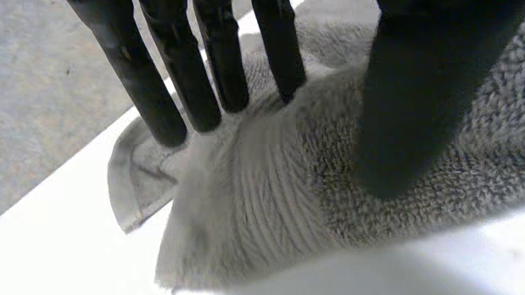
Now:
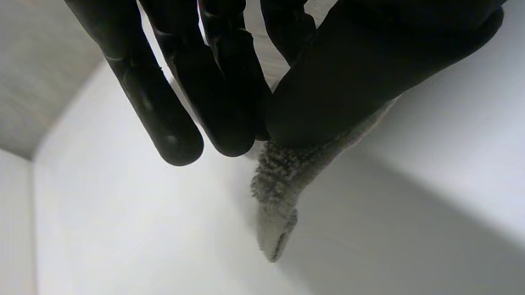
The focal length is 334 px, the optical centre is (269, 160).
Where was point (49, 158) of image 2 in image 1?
out of view
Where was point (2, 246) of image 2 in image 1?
out of view
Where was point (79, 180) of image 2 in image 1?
out of view
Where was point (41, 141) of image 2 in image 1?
out of view
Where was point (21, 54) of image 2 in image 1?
out of view
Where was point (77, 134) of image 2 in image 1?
out of view
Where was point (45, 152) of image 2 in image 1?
out of view
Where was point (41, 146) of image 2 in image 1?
out of view
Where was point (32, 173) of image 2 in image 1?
out of view
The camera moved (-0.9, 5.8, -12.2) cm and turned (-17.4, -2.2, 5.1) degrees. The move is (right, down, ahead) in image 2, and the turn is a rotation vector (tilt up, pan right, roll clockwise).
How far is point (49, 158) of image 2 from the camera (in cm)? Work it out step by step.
Match in image 1: out of view, so can't triangulate
Depth by eye ~ 61.3 cm
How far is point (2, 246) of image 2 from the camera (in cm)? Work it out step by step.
Match in image 1: out of view, so can't triangulate
Depth by eye ~ 45.1 cm
